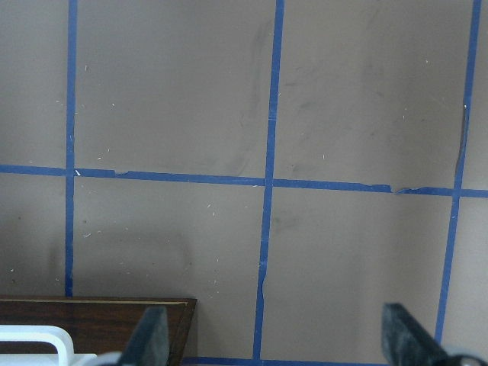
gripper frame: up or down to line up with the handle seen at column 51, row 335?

Down.

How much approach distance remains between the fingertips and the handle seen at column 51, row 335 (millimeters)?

Roughly 104 millimeters.

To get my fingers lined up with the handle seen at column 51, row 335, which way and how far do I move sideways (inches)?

Left: 6.4 inches.

